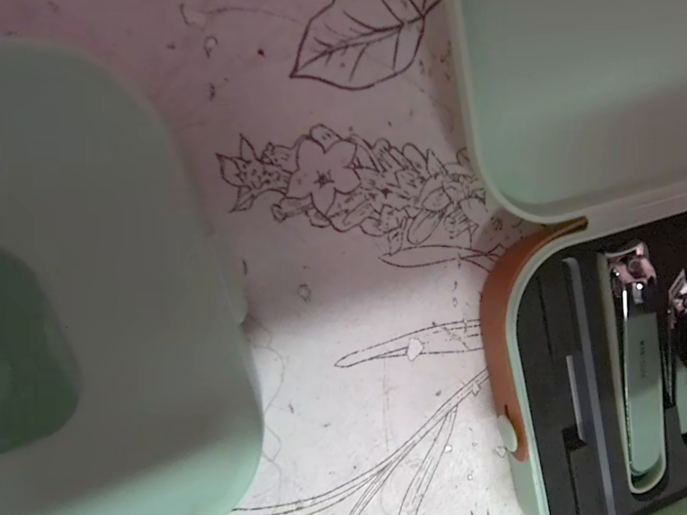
Input: Where along the depth axis is the point at (123,252), counting from the camera?
A) 26.7 centimeters
B) 53.0 centimeters
C) 13.5 centimeters
D) 6.8 centimeters
Output: C) 13.5 centimeters
Input: What distance is the point at (186,149) from the camera at?
A) 16.2 centimeters
B) 10.0 centimeters
C) 43.0 centimeters
D) 26.4 centimeters
Output: A) 16.2 centimeters
Input: Looking at this photo, what's the depth of the point at (462,293)?
A) 17.3 centimeters
B) 34.8 centimeters
C) 24.6 centimeters
D) 49.3 centimeters
Output: A) 17.3 centimeters
Input: Could you estimate how far the point at (127,395) is from the camera?
A) 2.5 centimeters
B) 13.6 centimeters
C) 4.4 centimeters
D) 7.8 centimeters
Output: B) 13.6 centimeters
Input: The point at (11,412) is how far from the camera?
A) 4.7 centimeters
B) 13.4 centimeters
C) 2.8 centimeters
D) 7.9 centimeters
Output: B) 13.4 centimeters
